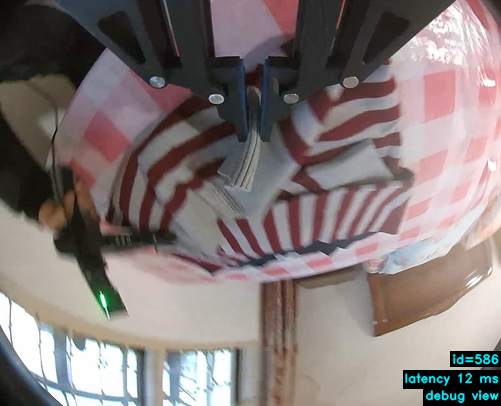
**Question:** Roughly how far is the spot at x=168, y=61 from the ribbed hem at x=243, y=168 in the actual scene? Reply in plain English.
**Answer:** Straight-line distance, the spot at x=168, y=61 to the ribbed hem at x=243, y=168: 7.4 centimetres.

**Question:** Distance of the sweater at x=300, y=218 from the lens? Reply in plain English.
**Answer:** The sweater at x=300, y=218 lies at roughly 21.0 centimetres from the camera.

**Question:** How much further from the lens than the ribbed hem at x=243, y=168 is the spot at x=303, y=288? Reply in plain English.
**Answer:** The front-to-back separation from the ribbed hem at x=243, y=168 back to the spot at x=303, y=288 is 142.2 centimetres.

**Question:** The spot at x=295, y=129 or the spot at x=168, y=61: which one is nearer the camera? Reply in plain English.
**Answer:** Between the spot at x=295, y=129 and the spot at x=168, y=61, the one more in the foreground is the spot at x=168, y=61.

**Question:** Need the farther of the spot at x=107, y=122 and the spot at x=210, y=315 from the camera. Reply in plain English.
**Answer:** Checking the spot at x=107, y=122 against the spot at x=210, y=315, the farther from the camera turns out to be the spot at x=210, y=315.

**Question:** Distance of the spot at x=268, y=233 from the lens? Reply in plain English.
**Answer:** The spot at x=268, y=233 has a depth from the camera of 23.2 centimetres.

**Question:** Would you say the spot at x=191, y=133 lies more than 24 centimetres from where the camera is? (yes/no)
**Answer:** no

